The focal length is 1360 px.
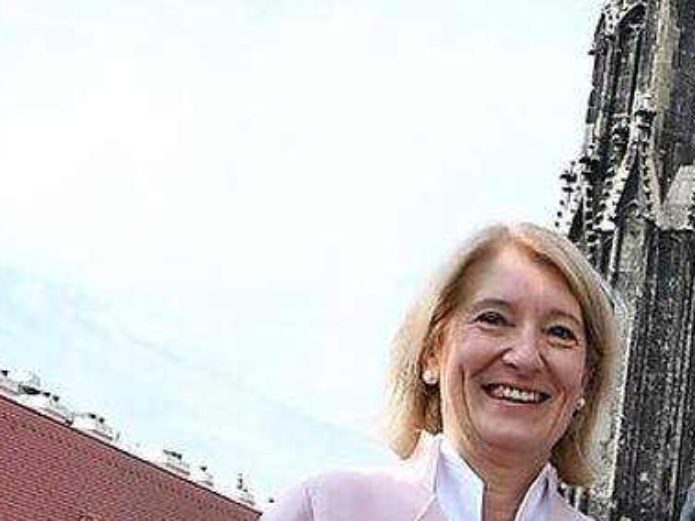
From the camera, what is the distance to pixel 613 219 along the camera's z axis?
1654 centimetres

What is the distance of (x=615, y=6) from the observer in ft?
61.5

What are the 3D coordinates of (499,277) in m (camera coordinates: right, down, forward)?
(0.19, 0.02, 1.69)

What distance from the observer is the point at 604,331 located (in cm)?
175

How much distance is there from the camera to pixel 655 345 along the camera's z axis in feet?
52.3

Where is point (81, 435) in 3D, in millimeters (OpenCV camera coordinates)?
(-4814, 3310, 26858)

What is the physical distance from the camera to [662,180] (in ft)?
55.1

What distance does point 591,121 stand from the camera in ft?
59.7

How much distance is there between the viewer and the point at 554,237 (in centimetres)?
174

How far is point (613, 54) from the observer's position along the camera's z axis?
18393 millimetres

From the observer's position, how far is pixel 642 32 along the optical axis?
17.9m
